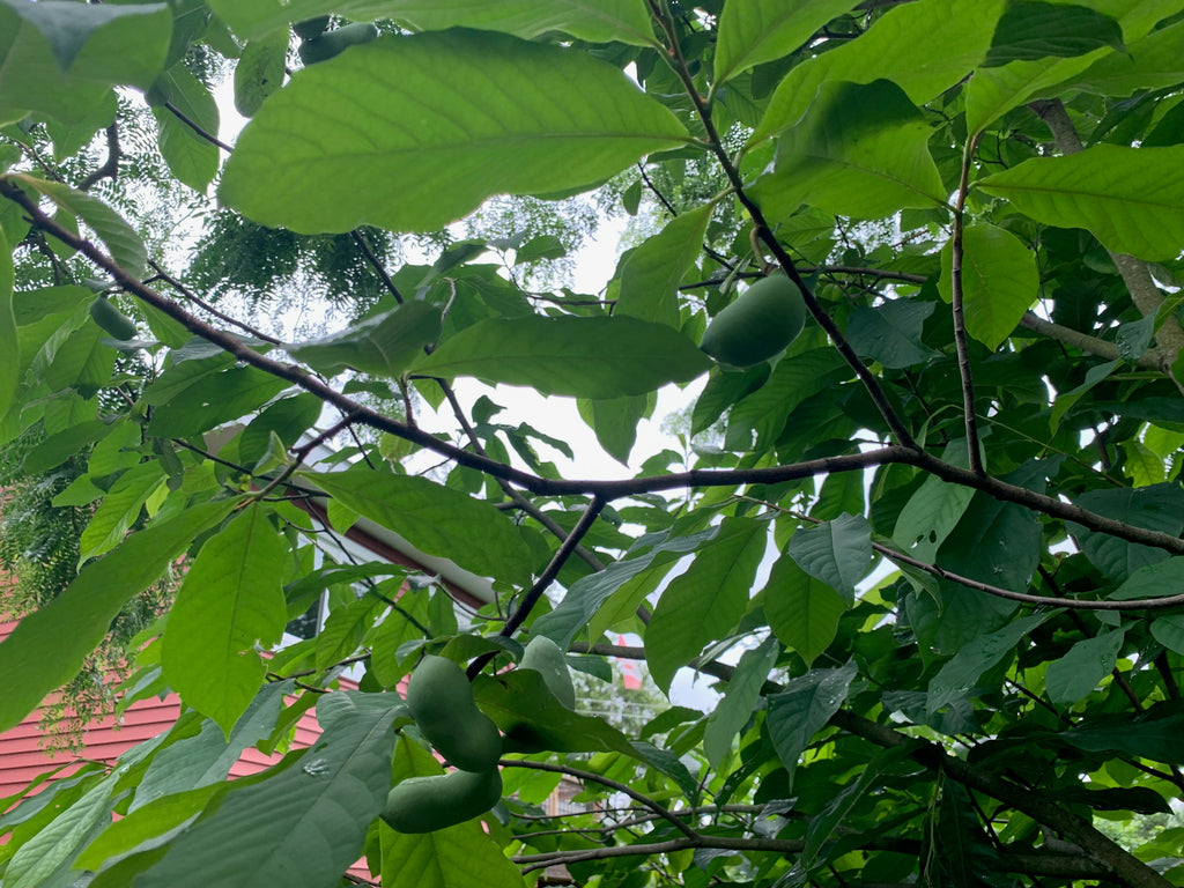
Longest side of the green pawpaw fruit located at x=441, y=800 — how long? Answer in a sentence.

The physical length of the green pawpaw fruit located at x=441, y=800 comes to roughly 7.7 centimeters.

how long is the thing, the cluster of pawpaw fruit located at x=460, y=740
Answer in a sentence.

The object referred to as the cluster of pawpaw fruit located at x=460, y=740 is roughly 14.7 centimeters long.

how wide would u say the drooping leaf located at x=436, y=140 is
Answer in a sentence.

A grasp on the drooping leaf located at x=436, y=140 requires a jaw opening of about 10.5 centimeters.

